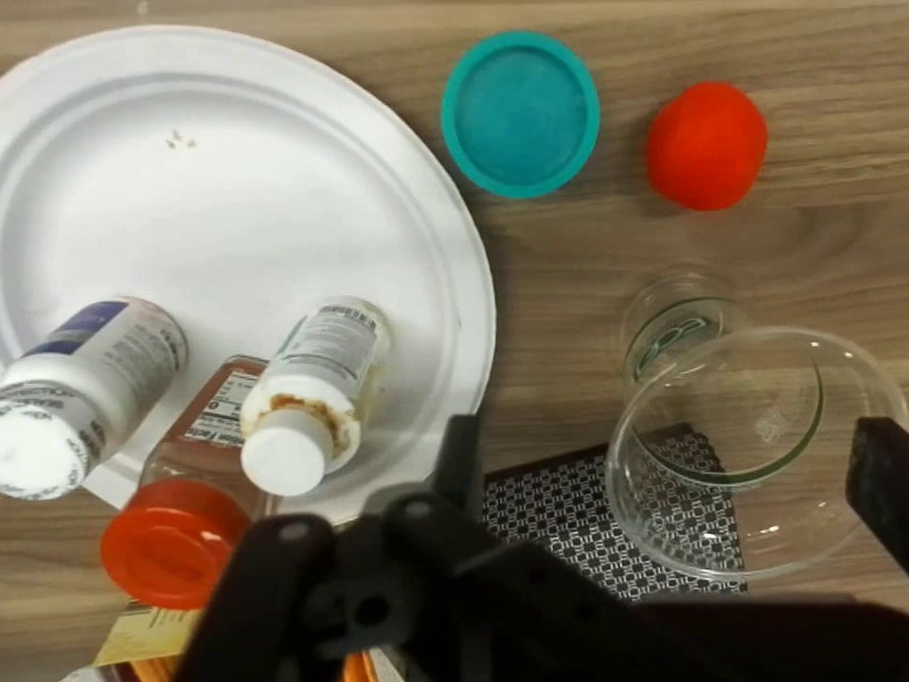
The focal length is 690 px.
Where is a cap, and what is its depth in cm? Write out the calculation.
Position in the image: (175, 531)
Edge pixels: (137, 599), (202, 483)
Size in the image = √((202 − 137)² + (599 − 483)²) = 133 px
True size ≈ 4.5 cm
Distance from the camera = focal length × true size ÷ size in the image = 690 × 4.5 ÷ 133 = 23.3 cm
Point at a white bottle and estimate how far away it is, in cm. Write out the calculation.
Position in the image: (69, 403)
Edge pixels: (30, 349), (120, 447)
Size in the image = √((120 − 30)² + (447 − 349)²) = 133 px
True size ≈ 4.5 cm
Distance from the camera = focal length × true size ÷ size in the image = 690 × 4.5 ÷ 133 = 23.3 cm
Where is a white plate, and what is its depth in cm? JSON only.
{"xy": [179, 169], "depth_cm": 27.4}
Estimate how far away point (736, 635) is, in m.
0.089
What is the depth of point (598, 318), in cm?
31.2
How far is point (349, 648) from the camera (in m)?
0.114
